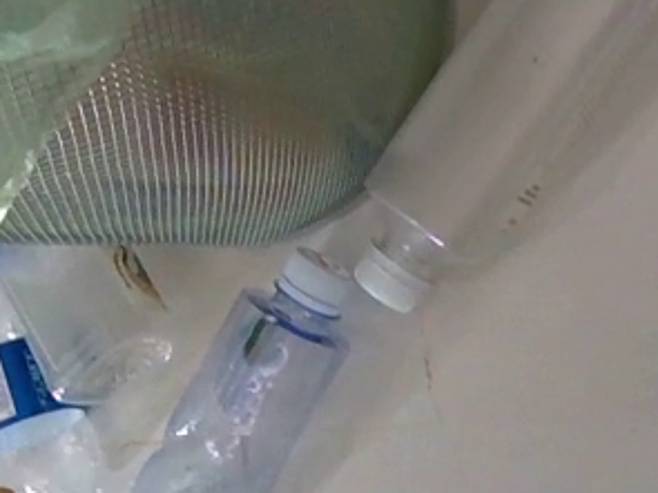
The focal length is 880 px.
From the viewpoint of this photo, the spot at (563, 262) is 37.4 cm away.
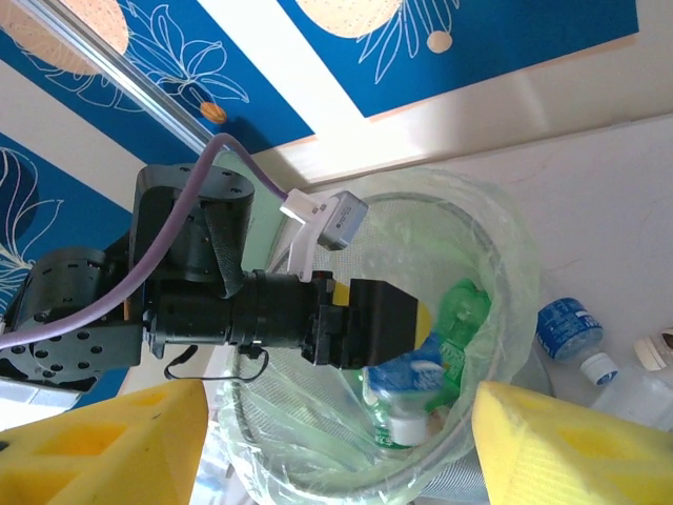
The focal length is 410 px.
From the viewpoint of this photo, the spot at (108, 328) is 23.8 cm away.
